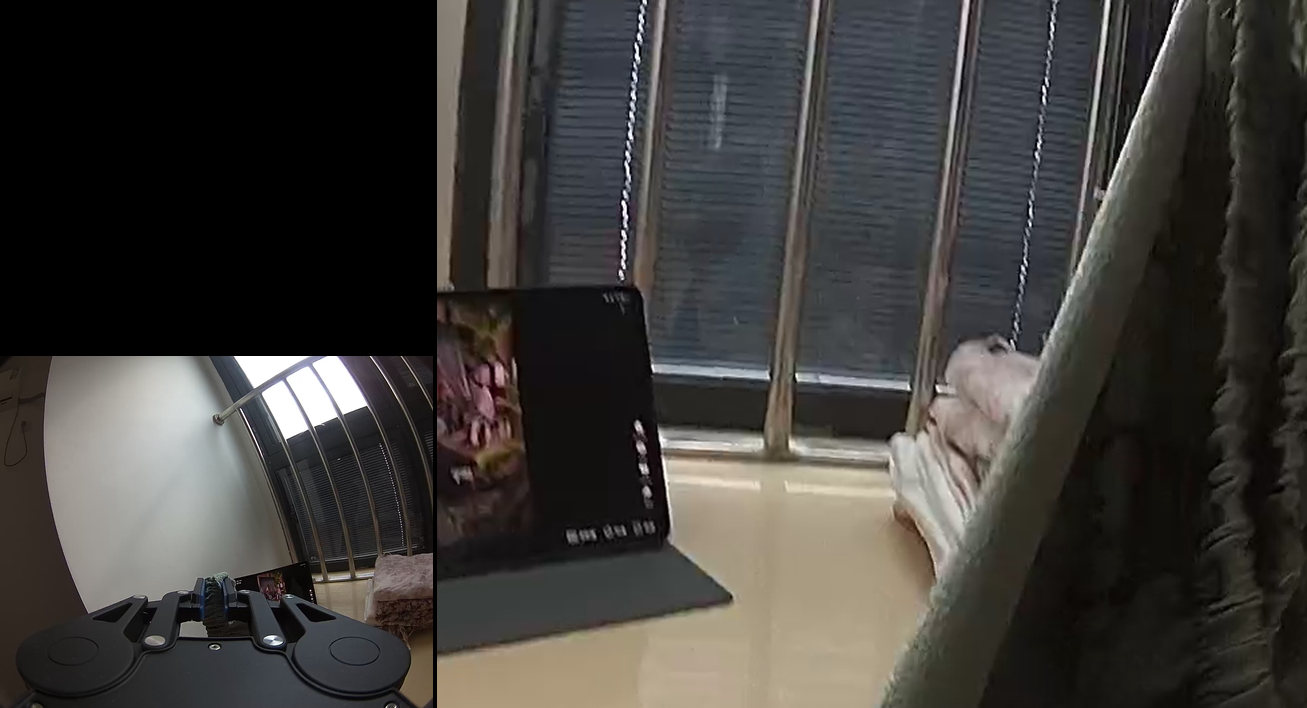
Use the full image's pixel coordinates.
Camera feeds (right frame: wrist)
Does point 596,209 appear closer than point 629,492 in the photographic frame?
No

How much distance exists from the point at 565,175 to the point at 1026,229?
17.11 inches

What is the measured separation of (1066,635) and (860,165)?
0.812 metres

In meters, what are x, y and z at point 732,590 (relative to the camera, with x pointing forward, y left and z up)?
(0.634, 0.091, -0.151)

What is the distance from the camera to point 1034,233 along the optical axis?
95.9cm

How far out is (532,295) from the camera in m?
0.661

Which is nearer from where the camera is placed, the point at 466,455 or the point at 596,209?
the point at 466,455

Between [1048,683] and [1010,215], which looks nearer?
[1048,683]

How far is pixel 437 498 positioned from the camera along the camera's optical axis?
1.963 feet

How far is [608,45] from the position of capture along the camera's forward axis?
34.68 inches

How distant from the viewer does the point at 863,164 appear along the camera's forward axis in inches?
36.36

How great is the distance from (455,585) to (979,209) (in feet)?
1.953

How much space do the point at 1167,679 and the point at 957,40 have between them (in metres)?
0.815

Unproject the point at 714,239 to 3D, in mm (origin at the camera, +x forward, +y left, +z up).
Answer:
(919, 143, 109)

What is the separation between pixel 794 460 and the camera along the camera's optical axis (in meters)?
0.919

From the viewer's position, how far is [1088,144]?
36.69 inches

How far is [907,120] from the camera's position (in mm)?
917
